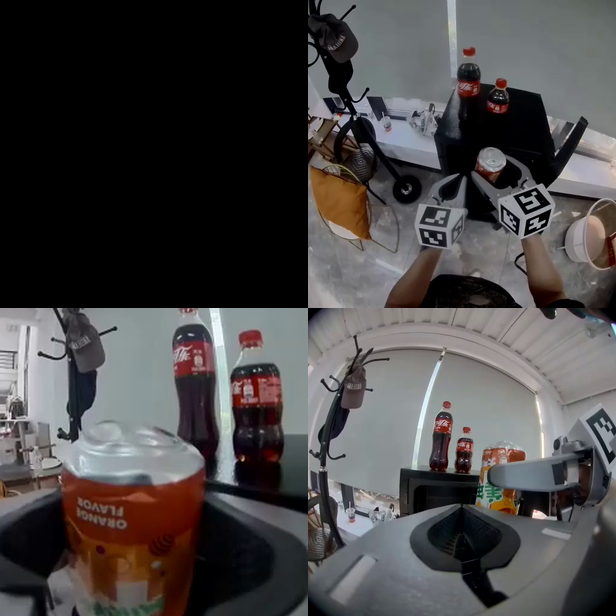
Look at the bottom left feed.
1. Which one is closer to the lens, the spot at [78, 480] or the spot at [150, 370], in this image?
The spot at [78, 480].
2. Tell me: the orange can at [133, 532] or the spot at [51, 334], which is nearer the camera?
The orange can at [133, 532].
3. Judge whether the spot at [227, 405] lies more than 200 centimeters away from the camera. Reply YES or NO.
NO.
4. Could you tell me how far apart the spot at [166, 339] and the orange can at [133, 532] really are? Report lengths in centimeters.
~99.0 centimeters.
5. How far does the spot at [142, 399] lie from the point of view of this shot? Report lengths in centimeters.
~105.5 centimeters.
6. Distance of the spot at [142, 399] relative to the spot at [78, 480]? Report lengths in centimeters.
~105.3 centimeters.
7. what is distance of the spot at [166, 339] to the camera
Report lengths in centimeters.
~82.5 centimeters.
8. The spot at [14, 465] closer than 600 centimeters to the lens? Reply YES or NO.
YES.
